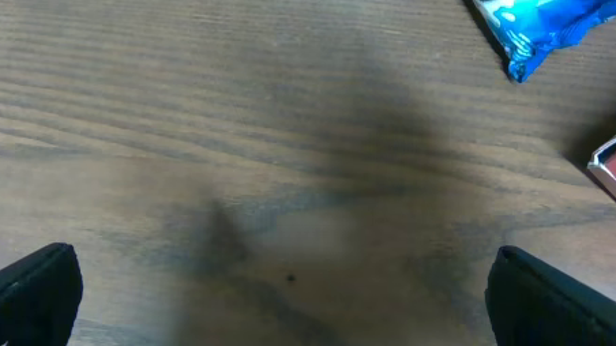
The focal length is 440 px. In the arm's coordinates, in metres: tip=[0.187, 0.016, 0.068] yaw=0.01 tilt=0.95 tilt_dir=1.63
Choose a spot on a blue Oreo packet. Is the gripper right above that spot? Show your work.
Blue Oreo packet: pixel (541, 0)
Spot straight below the gripper: (289, 302)
Gap right in the image ~ 0.106 m
Gap up in the image ~ 0.112 m
Image right, in the arm's axes = (cos(yaw), sin(yaw)) = (cos(0.01), sin(0.01)) = (1.000, 0.010)
Image up, in the arm's axes = (-sin(yaw), cos(yaw)) = (-0.010, 1.000)
Move = gap right * image right + gap up * image up = 0.106 * (1.000, 0.010) + 0.112 * (-0.010, 1.000) = (0.105, 0.113) m
New position = tip + move = (0.187, 0.016) + (0.105, 0.113) = (0.292, 0.129) m
Length of the move = sqrt(0.105**2 + 0.113**2) = 0.154 m
Lined up (within 0.02 m)? 0.154 >= 0.02, so no
